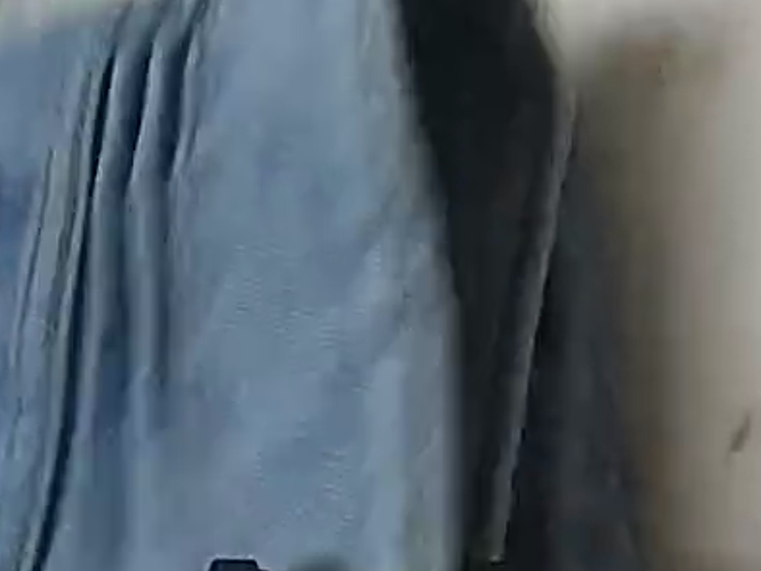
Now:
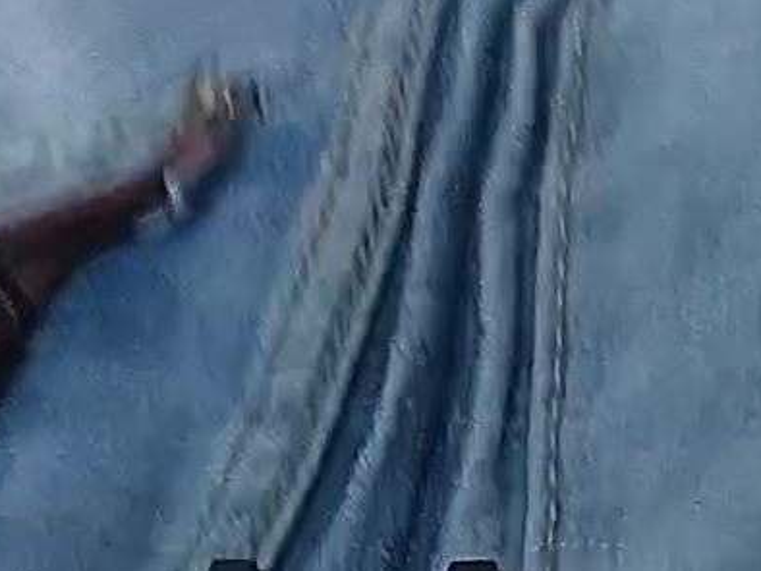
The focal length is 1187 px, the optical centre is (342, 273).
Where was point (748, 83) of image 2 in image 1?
[305, 95]
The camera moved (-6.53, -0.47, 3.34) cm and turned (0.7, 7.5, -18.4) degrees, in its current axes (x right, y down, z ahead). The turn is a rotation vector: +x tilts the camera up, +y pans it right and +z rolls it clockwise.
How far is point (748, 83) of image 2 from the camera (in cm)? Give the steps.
Match in image 1: (305, 95)
Lens distortion: too large to triangulate
Estimated depth: about 13.0 cm
